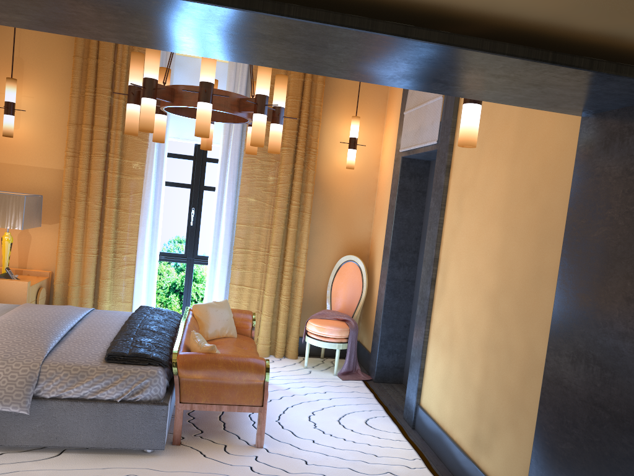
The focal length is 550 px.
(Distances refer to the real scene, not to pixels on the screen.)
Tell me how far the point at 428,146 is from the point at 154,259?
2.90m

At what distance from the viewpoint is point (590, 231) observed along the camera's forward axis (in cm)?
215

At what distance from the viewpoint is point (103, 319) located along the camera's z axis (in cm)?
428

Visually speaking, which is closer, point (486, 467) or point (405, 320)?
point (486, 467)

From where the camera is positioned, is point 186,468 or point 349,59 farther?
point 186,468

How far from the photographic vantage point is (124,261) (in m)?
5.42

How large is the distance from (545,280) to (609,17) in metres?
1.59

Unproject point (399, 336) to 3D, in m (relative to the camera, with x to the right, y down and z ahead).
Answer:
(0.79, 0.83, 5.28)

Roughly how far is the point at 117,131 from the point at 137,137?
0.61ft

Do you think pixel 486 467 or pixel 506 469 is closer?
pixel 506 469

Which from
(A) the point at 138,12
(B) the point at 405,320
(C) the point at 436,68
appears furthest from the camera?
(B) the point at 405,320

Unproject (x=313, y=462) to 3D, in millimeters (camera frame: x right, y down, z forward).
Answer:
(-22, 1346, 3481)

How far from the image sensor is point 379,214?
5752 mm

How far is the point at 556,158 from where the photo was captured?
279 centimetres

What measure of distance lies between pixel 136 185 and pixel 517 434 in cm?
406

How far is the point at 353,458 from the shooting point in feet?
11.8

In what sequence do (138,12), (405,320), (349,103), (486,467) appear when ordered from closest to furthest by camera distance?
(138,12), (486,467), (405,320), (349,103)

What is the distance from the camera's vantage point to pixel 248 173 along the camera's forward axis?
553cm

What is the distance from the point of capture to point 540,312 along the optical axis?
2.80m

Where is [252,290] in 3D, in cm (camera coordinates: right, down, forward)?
(-67, 43, 567)

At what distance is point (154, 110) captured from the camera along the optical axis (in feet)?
10.9

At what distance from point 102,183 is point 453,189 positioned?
331 centimetres

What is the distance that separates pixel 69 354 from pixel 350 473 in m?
1.88
